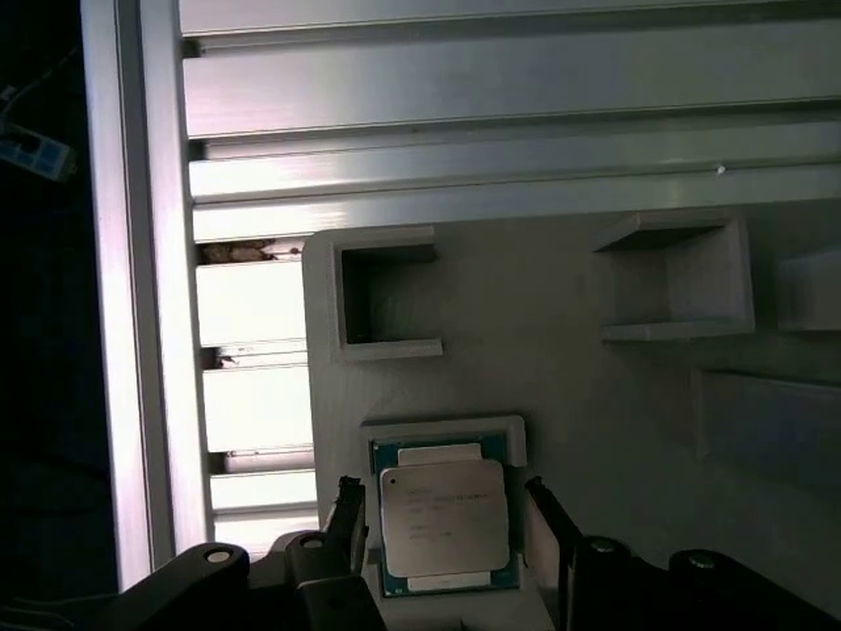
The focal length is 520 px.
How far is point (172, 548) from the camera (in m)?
0.198
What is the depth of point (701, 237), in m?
0.168
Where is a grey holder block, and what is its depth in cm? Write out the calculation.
Location: (678, 266)
Edges: (610, 280), (749, 268)
Size in pixels = sqrt((749 - 610)^2 + (280 - 268)^2) = 140 px
True size ≈ 4.7 cm
Distance = focal length * true size / size in pixels = 520 * 4.7 / 140 = 17.5 cm
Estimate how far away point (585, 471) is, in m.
0.191
